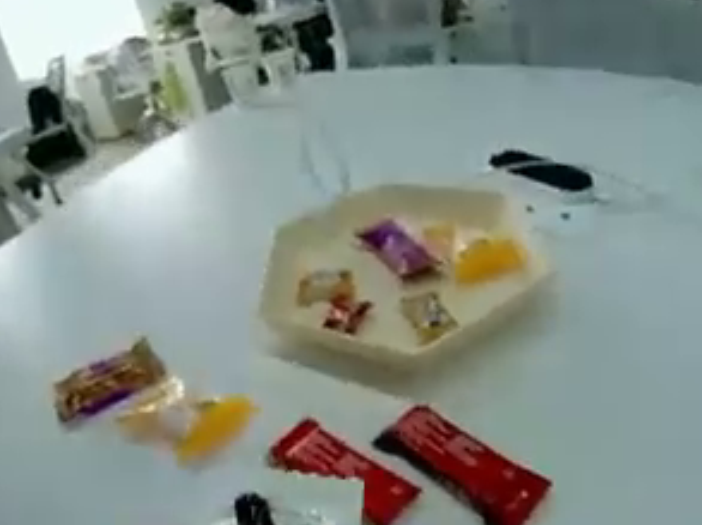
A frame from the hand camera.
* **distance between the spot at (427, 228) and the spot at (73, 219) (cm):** 51.5
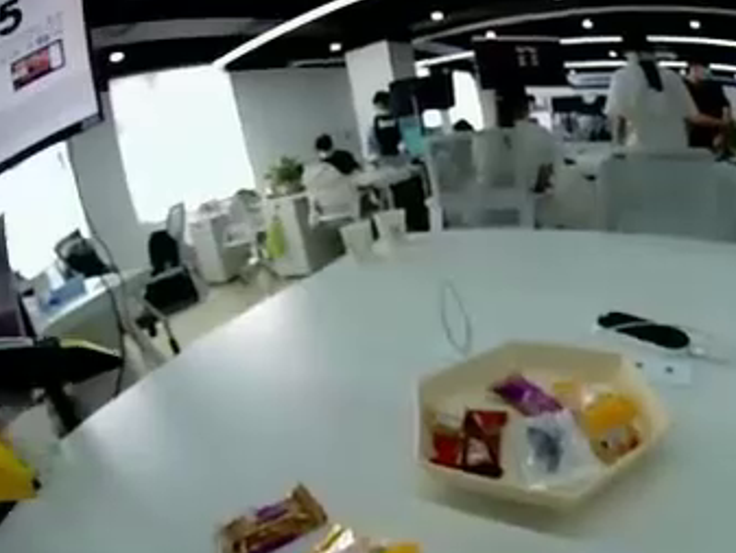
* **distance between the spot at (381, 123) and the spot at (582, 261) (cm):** 430.4
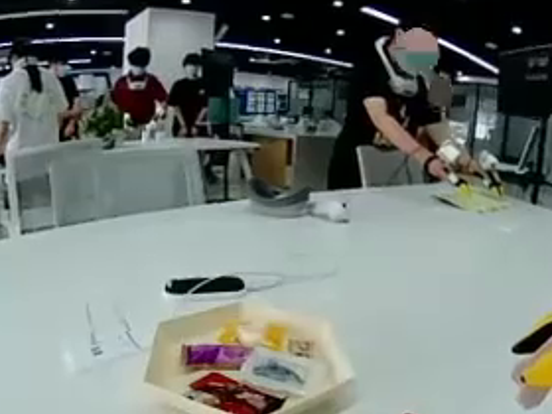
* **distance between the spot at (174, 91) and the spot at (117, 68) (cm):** 246.0
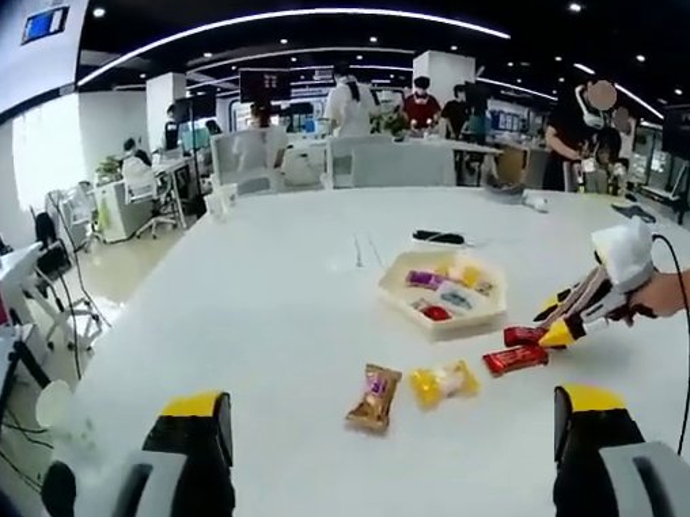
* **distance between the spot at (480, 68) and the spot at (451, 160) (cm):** 538.0
